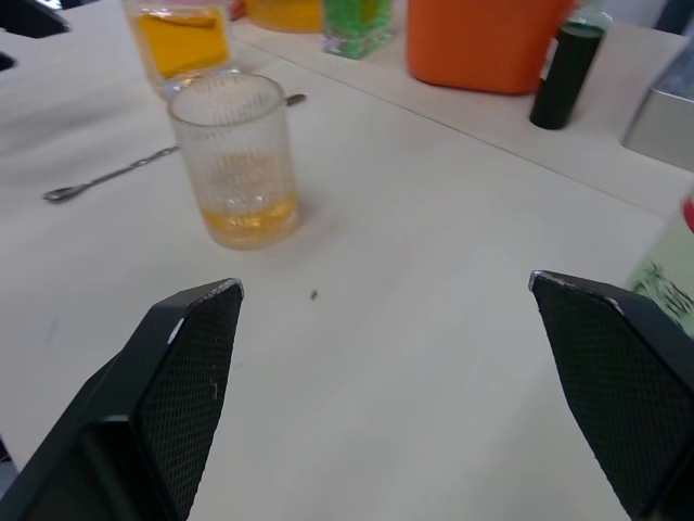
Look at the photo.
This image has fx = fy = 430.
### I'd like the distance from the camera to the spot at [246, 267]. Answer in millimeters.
Close to 275 mm.

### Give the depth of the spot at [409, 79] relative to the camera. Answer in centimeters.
Roughly 47.1 cm.

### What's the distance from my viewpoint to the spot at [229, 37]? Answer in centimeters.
Depth: 44.8 cm.

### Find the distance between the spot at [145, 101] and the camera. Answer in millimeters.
429 mm.

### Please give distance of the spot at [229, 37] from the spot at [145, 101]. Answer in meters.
Best guess: 0.111 m.

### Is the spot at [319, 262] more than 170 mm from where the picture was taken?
Yes

